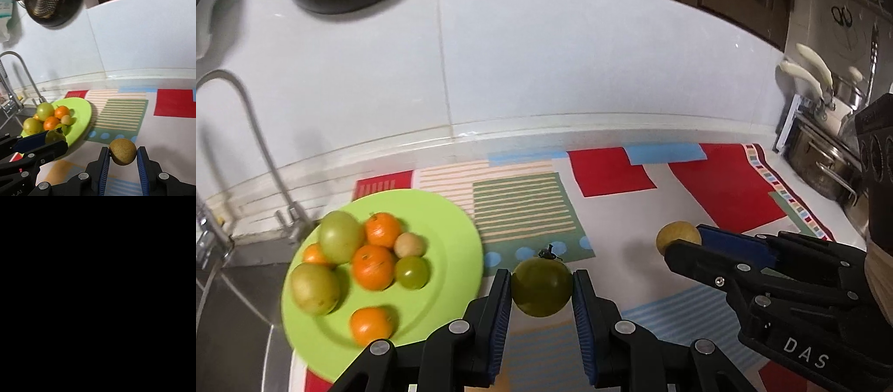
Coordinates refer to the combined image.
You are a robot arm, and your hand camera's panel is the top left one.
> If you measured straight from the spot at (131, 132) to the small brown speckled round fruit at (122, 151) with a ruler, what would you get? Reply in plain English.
Straight-line distance, the spot at (131, 132) to the small brown speckled round fruit at (122, 151): 14.0 cm.
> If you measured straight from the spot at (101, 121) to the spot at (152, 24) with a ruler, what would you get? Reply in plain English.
Straight-line distance, the spot at (101, 121) to the spot at (152, 24): 24.4 cm.
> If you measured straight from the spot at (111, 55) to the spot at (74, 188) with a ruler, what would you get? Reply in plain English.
Straight-line distance, the spot at (111, 55) to the spot at (74, 188): 32.3 cm.
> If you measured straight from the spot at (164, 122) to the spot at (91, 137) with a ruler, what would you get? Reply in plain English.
Straight-line distance, the spot at (164, 122) to the spot at (91, 137): 14.6 cm.
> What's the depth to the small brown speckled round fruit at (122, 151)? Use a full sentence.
Along the camera's viewing axis, the small brown speckled round fruit at (122, 151) is 10.5 cm out.
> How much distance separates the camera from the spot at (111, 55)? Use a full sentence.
The distance from the camera to the spot at (111, 55) is 33.9 cm.
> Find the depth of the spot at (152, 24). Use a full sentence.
The z-distance from the camera to the spot at (152, 24) is 24.5 cm.
